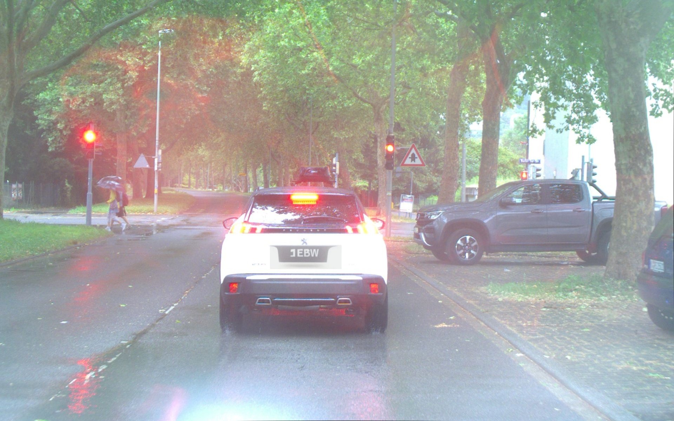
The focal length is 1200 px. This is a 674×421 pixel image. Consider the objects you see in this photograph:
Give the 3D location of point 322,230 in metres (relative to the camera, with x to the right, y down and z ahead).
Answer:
(-0.12, 0.24, 12.01)

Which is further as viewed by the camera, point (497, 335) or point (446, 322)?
point (446, 322)

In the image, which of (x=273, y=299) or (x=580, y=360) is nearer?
(x=580, y=360)

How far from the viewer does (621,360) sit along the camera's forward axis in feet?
36.0

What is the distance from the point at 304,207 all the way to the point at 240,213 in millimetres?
639

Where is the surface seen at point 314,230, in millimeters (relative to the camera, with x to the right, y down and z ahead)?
(-203, 239, 11975)

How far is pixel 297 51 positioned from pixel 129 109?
59.8ft

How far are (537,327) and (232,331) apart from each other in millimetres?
3596

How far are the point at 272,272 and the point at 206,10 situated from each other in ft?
95.1

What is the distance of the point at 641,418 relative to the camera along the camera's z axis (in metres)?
8.33

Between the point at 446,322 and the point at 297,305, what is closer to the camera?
the point at 297,305

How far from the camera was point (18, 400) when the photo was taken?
28.0 ft

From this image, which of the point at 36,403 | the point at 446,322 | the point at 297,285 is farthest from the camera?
the point at 446,322

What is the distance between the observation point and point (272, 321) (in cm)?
1197

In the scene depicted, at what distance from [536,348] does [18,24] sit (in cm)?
2773

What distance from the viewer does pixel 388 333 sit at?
12.0 m

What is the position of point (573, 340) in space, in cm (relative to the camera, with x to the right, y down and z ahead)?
(246, 137, 1240)

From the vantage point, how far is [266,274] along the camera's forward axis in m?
11.9

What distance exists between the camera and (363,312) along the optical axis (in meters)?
12.1

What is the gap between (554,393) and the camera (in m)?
9.32

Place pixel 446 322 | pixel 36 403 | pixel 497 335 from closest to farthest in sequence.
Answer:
pixel 36 403, pixel 497 335, pixel 446 322

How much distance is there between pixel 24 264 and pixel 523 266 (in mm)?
10124

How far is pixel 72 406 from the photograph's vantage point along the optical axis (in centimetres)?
841
